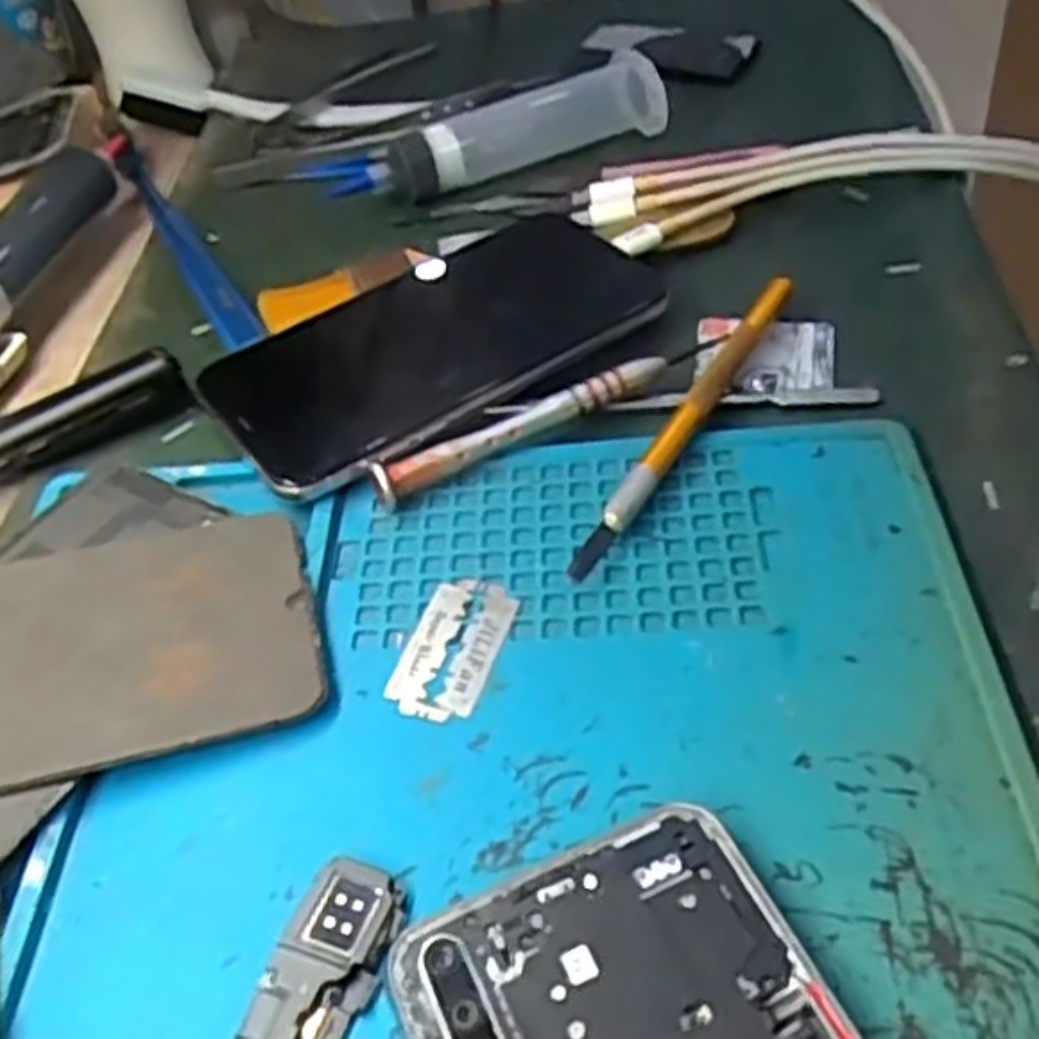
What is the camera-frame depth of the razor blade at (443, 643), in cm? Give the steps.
Edge pixels: (487, 582), (419, 719)
Real size across the view ≈ 3.7 cm
Size in the image = sqrt((487 - 419)^2 + (719 - 582)^2) = 153 px
Focal length ≈ 1100 px
Depth = focal length * real size / size in the image = 1100 * 3.7 / 153 = 26.6 cm
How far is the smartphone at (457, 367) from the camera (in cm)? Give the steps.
Edge pixels: (240, 445), (624, 254)
Real size across the view ≈ 13.3 cm
Size in the image = sqrt((624 - 240)^2 + (445 - 254)^2) = 429 px
Depth = focal length * real size / size in the image = 1100 * 13.3 / 429 = 34.1 cm
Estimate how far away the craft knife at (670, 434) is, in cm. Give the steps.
Edge pixels: (788, 277), (571, 579)
Real size across the view ≈ 10.5 cm
Size in the image = sqrt((788 - 571)^2 + (579 - 277)^2) = 372 px
Depth = focal length * real size / size in the image = 1100 * 10.5 / 372 = 31.0 cm
